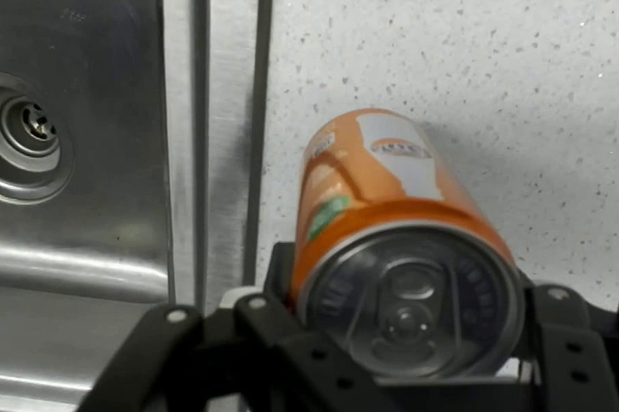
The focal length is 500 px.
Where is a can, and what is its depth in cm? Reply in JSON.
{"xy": [404, 285], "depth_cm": 12.6}
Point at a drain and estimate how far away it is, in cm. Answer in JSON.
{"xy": [4, 138], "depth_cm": 40.0}
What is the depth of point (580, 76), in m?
0.229
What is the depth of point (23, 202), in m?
0.410
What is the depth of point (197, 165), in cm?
25.8
